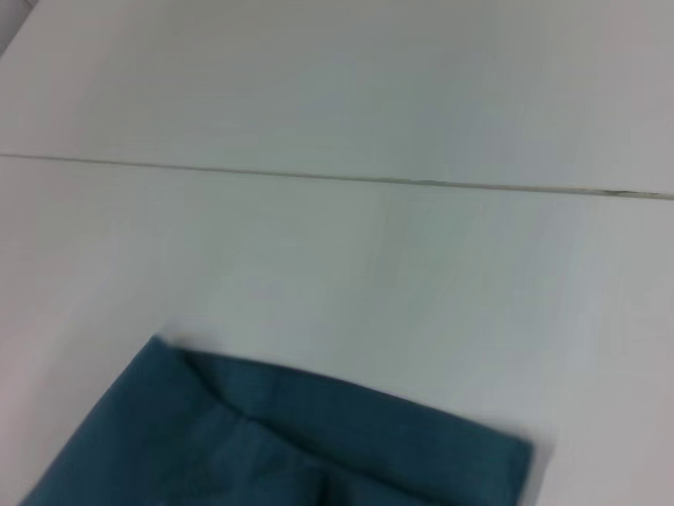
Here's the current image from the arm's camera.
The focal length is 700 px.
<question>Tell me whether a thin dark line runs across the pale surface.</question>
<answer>Yes, a thin dark line runs across the pale surface.</answer>
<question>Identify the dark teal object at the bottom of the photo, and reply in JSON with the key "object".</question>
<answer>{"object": "piece of folded fabric"}</answer>
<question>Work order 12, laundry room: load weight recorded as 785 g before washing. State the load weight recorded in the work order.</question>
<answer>The recorded load weight is 785 g.</answer>
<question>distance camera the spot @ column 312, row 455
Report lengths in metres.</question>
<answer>0.378</answer>
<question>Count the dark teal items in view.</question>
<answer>There is one dark teal item in view.</answer>
